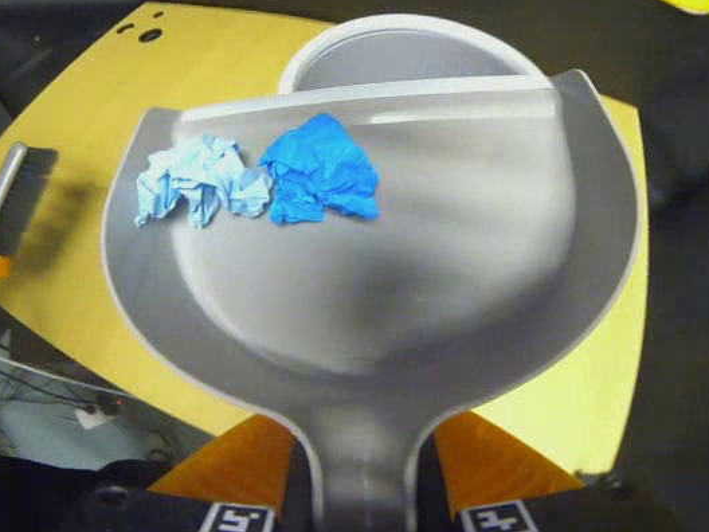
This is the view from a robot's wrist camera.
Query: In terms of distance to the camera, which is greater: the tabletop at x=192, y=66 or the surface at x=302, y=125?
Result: The tabletop at x=192, y=66 is further away.
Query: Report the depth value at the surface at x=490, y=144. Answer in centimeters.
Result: That's 16.1cm.
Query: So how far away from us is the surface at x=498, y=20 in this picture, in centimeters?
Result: I'd estimate 48.8cm.
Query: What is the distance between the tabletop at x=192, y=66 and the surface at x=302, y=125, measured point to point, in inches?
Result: They're about 25.6in apart.
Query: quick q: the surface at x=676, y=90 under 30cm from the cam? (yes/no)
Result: No
